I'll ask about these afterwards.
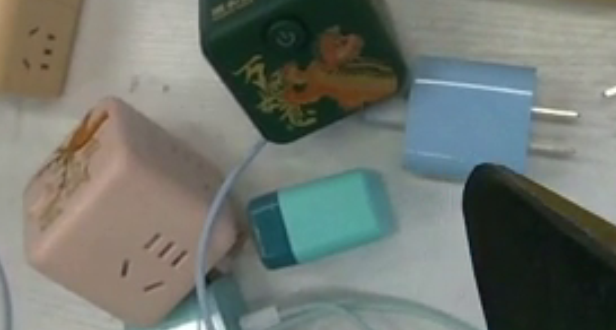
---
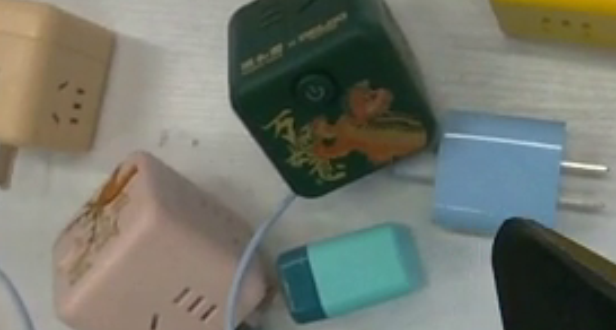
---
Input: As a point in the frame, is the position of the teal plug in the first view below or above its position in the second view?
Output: Above
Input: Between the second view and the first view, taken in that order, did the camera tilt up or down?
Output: Down
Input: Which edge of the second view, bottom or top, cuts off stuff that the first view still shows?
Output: Bottom
